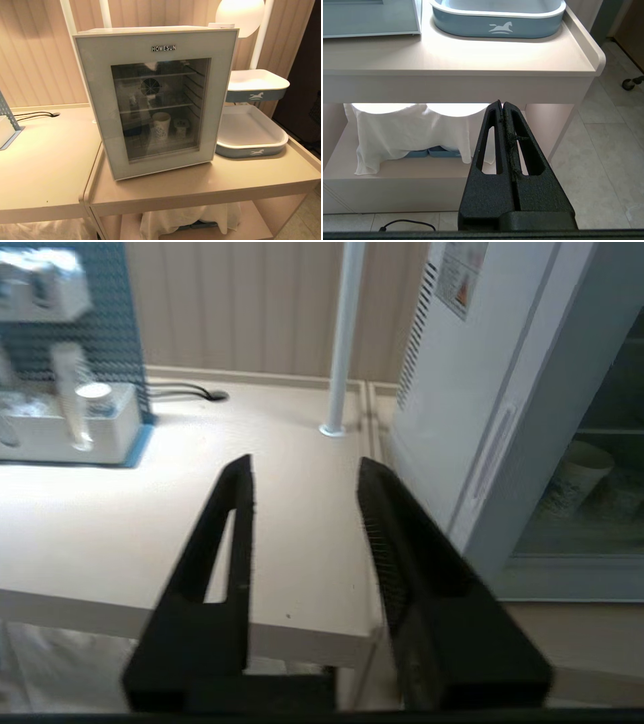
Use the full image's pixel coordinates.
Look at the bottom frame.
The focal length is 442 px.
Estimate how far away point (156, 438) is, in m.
0.885
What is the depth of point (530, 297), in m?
0.391
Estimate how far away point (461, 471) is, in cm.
52.7
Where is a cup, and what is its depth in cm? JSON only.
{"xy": [577, 475], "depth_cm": 60.2}
